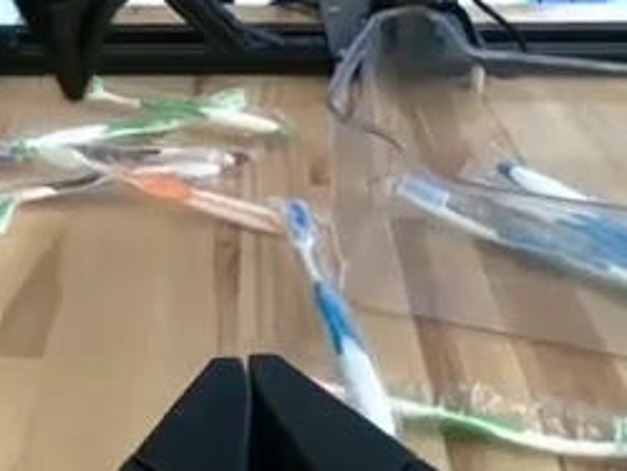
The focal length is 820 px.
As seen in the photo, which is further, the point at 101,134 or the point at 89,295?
the point at 101,134

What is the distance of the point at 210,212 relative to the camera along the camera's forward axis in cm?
48.1

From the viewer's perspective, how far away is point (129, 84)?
0.640 meters

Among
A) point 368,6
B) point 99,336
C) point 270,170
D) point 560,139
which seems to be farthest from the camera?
point 368,6

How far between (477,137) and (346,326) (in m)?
0.262

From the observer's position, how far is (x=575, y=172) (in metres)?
0.558

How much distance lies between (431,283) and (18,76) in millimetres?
399

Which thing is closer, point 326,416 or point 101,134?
point 326,416

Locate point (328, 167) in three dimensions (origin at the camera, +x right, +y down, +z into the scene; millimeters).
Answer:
(7, -44, 542)

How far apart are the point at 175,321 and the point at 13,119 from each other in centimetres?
26.5

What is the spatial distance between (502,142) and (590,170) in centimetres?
6.1

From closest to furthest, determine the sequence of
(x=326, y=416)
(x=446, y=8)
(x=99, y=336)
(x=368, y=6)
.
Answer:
(x=326, y=416), (x=99, y=336), (x=446, y=8), (x=368, y=6)

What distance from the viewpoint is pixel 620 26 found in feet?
2.435

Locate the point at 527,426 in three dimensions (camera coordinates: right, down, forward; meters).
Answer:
(0.086, 0.080, 0.356)

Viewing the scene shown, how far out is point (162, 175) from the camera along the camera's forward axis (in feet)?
1.644

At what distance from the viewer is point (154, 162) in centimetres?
51.3

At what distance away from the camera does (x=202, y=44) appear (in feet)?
2.216

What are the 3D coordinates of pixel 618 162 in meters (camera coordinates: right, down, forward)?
(0.196, -0.048, 0.575)

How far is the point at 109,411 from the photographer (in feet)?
1.137

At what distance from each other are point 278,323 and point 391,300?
0.061 metres

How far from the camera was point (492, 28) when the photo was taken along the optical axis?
0.729 m

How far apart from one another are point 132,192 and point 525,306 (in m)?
0.235

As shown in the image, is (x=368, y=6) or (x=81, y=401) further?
(x=368, y=6)
